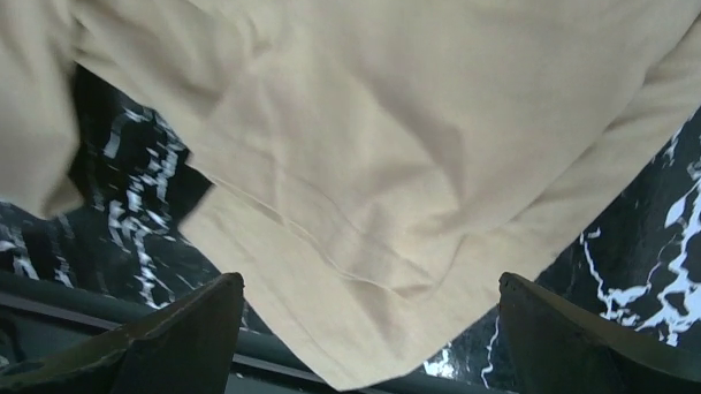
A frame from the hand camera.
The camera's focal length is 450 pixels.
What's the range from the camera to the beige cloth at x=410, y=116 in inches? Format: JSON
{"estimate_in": 9.8}
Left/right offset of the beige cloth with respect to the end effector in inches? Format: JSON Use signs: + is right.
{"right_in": 0.9}
